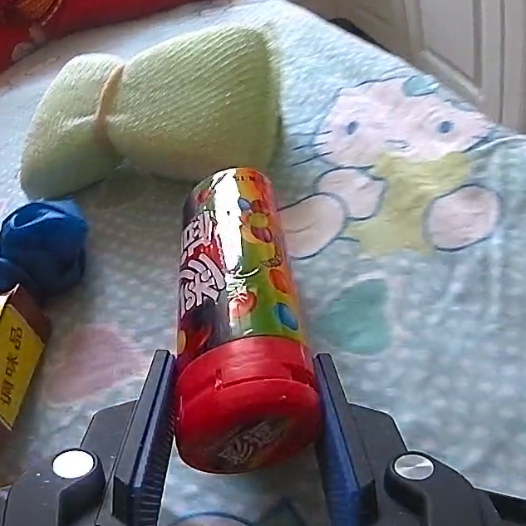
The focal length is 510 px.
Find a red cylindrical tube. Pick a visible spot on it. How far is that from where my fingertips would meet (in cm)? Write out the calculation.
Where the fingertips would meet: pixel (246, 383), depth ~ 12.9 cm
Red cylindrical tube: pixel (244, 393), depth ~ 9.5 cm
Forward = object depth - fingertip depth = 9.5 - 12.9 = -3.4 cm
Right of the fingertips ~ -0.1 cm
Down from the fingertips ~ -0.8 cm
Straight-line distance = sqrt(forward**2 + right**2 + down**2) = sqrt((-3.4)**2 + (-0.1)**2 + (-0.8)**2) = 3.5 cm
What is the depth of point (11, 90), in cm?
37.1
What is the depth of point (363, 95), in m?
0.241
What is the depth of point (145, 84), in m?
0.214
